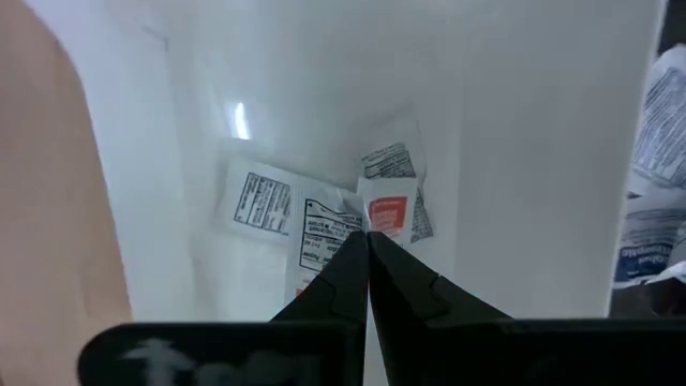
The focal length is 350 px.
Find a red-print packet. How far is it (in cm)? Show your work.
Pixel: (387, 193)
Edges: (364, 211), (412, 212)
Span in the image = √((412 - 364)² + (212 - 211)²) = 48 px
True span ≈ 2.3 cm
Depth = focal length · true span / span in the image = 350 · 2.3 / 48 = 16.8 cm
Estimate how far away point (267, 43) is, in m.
0.142
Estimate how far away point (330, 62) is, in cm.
14.7
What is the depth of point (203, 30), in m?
0.139
